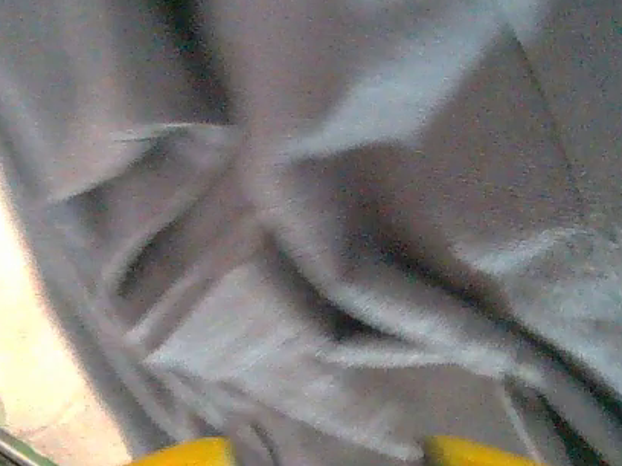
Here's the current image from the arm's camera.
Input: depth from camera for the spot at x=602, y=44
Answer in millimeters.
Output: 92 millimeters
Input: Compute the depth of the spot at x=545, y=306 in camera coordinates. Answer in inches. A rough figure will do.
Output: 4 inches
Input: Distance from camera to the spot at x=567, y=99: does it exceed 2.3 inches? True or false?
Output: true
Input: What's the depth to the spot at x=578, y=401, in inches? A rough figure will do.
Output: 4 inches
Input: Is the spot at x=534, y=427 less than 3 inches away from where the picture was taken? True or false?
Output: false
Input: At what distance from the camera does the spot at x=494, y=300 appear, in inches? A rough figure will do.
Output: 4 inches
